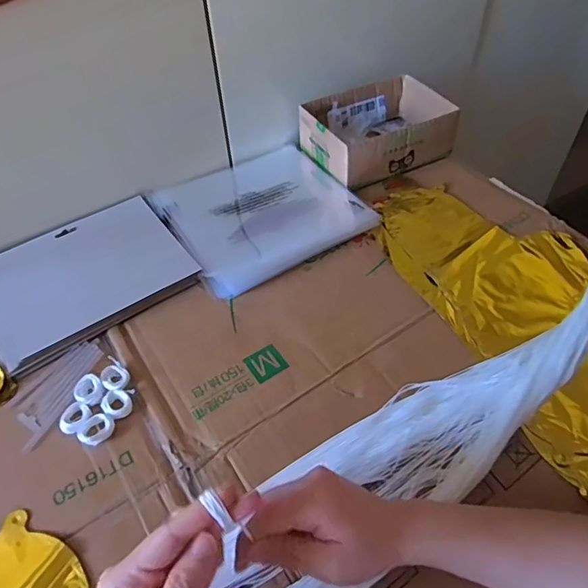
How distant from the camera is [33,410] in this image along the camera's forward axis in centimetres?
45.7

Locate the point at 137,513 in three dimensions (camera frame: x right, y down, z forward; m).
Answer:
(-0.122, 0.172, 0.396)

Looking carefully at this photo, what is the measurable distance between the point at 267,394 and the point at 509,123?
140.2 cm

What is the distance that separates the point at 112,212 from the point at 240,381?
0.291m

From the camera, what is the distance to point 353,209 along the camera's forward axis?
1.979ft

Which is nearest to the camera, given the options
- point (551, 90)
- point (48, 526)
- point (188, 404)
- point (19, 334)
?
point (48, 526)

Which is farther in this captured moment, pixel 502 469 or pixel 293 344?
pixel 293 344

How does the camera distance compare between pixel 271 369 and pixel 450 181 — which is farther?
pixel 450 181

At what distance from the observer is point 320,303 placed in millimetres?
525

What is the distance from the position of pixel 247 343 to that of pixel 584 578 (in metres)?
0.331

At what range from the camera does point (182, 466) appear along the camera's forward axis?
41.8 centimetres

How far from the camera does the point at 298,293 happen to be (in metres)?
0.538

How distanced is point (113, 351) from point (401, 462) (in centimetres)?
29.4

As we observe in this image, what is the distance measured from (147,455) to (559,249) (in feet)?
1.636

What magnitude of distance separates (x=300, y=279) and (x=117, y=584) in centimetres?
35.2

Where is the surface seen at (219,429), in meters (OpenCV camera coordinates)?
(-0.065, 0.118, 0.436)

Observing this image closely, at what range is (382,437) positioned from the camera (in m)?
0.416

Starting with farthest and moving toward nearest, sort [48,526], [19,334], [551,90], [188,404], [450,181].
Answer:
[551,90] → [450,181] → [19,334] → [188,404] → [48,526]

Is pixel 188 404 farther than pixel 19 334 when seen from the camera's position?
No

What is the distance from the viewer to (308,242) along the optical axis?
578 millimetres

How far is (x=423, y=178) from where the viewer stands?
2.152 ft

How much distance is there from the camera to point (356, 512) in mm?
307

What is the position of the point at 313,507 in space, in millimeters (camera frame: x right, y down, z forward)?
(12, 129, 301)
